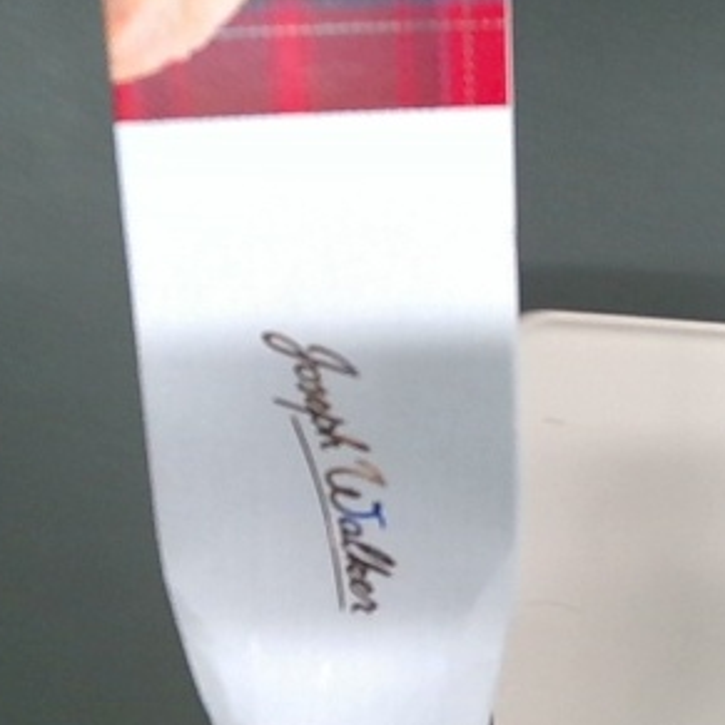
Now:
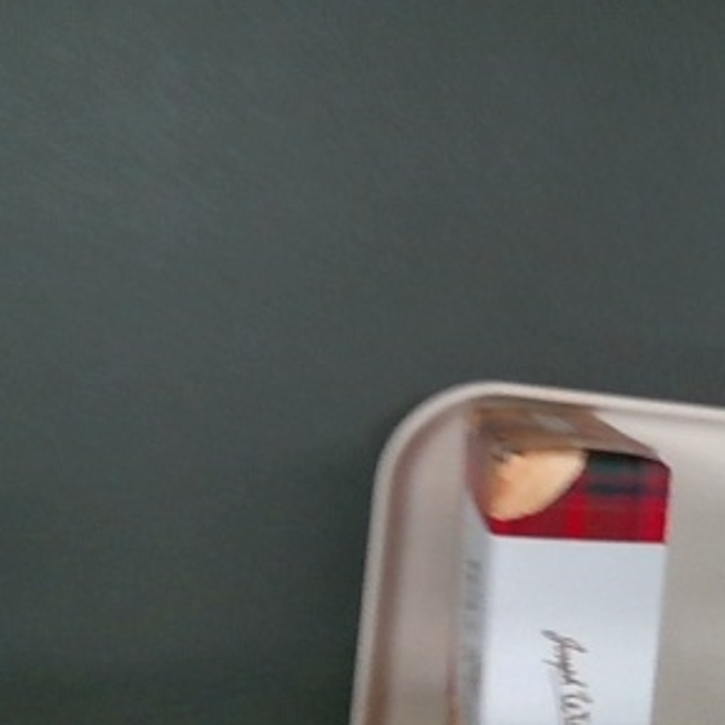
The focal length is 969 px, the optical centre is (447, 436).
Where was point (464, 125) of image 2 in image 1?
[592, 173]
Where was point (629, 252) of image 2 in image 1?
[702, 255]
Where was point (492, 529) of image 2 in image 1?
moved
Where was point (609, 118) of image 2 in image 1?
[687, 164]
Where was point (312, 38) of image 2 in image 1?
hidden
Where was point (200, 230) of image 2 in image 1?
hidden
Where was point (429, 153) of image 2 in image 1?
[569, 193]
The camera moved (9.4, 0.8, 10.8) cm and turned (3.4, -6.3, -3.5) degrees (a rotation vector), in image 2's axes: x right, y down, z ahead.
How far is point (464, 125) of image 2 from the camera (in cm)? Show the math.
In image 1: (592, 173)
Lens distortion: small
Without the rotation = (592, 173) rotated by (-3.4, 6.3, 3.5) degrees = (715, 241)
Parallax in x = 715 − 464 = 251 px
Pixels from centre = 715 − 447 = 268 px
Depth = (focal length × move right − pixels from centre × move ahead) / parallax = (969 × 9.4 − 268 × 10.8) / 251 = (9108.6 − 2894.4) / 251 = 6214.2 / 251 = 24.8 cm
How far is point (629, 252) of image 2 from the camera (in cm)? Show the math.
In image 1: (702, 255)
Lens distortion: small
Without the rotation = (702, 255) rotated by (-3.4, 6.3, 3.5) degrees = (826, 328)
Parallax in x = 826 − 629 = 197 px
Pixels from centre = 826 − 447 = 379 px
Depth = (focal length × move right − pixels from centre × move ahead) / parallax = (969 × 9.4 − 379 × 10.8) / 197 = (9108.6 − 4093.2) / 197 = 5015.4 / 197 = 25.5 cm
